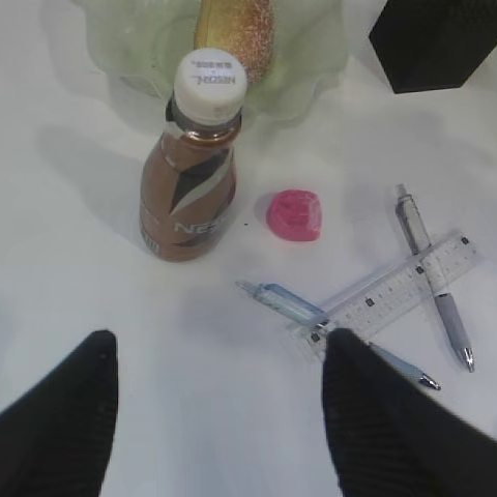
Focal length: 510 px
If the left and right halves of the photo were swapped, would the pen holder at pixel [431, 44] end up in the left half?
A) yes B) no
A) yes
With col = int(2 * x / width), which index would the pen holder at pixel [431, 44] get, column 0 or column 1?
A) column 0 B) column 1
B) column 1
